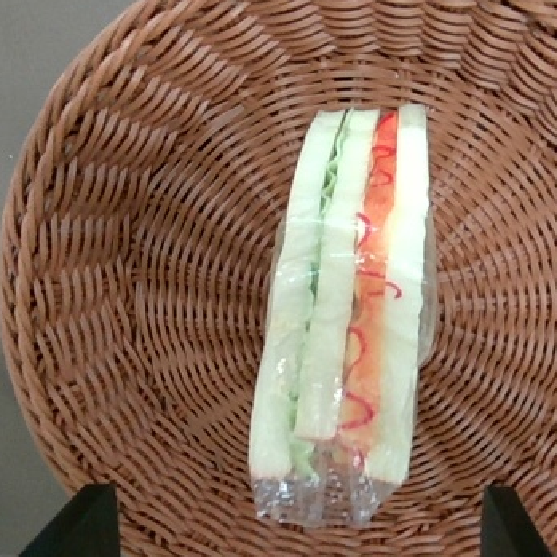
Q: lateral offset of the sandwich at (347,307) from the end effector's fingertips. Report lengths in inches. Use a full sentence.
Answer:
The sideways correction needed to align the end effector with the sandwich at (347,307) is 0.4 inches to the right.
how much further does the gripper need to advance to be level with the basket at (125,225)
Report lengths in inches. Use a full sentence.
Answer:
Counting only the direction the gripper points, the basket at (125,225) is ahead of the jaw tips by 5.2 inches.
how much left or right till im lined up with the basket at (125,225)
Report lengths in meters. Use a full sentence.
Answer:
Seen from the wrist camera, the basket at (125,225) is offset from the fingertips by 0.090 meters to the left.
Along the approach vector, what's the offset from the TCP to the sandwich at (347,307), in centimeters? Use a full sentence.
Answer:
In the gripper's forward direction, the gap from the tips to the sandwich at (347,307) measures 4.1 centimeters.
